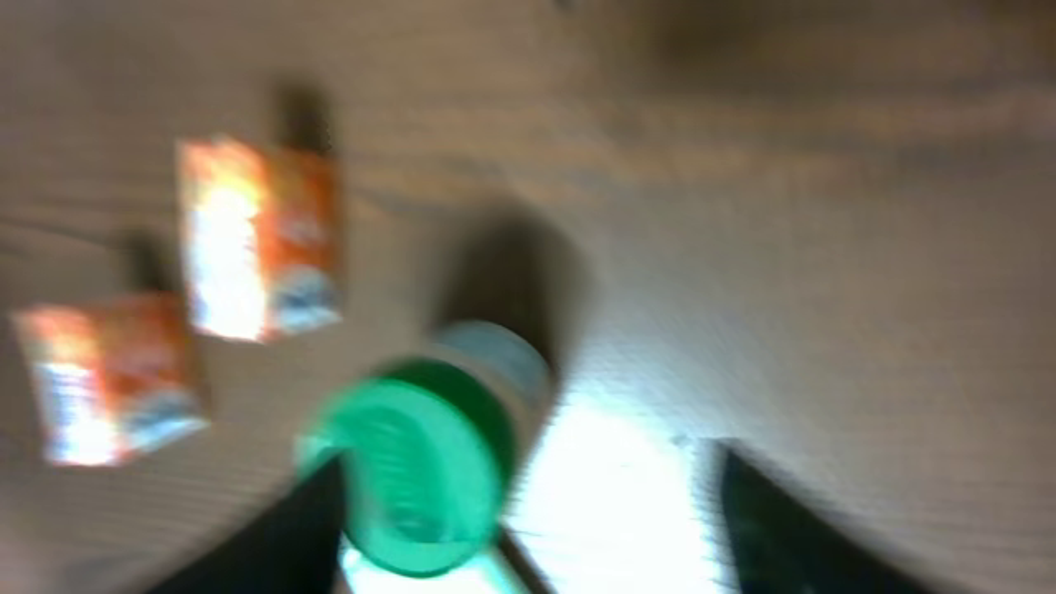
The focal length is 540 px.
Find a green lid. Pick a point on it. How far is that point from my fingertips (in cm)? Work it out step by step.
Where the fingertips would meet: at (521, 491), depth ≈ 9.5 cm
Green lid: at (416, 423), depth ≈ 15.6 cm
Forward = object depth - fingertip depth = 15.6 - 9.5 = 6.1 cm
Right of the fingertips ≈ -3.1 cm
Down from the fingertips ≈ 0.3 cm
Straight-line distance = √(forward² + right² + down²) = √(6.1² + (-3.1)² + 0.3²) = 6.8 cm
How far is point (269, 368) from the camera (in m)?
0.272
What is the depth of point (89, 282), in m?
0.295
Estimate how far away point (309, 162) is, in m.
0.230
